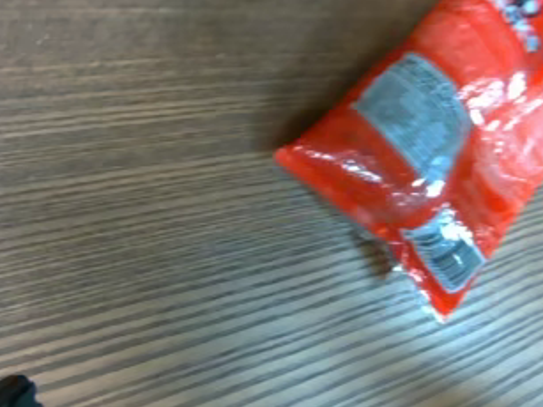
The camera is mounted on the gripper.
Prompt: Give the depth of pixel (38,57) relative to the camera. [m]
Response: 0.166

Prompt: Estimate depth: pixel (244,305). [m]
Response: 0.221

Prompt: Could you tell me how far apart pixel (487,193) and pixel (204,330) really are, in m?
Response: 0.122

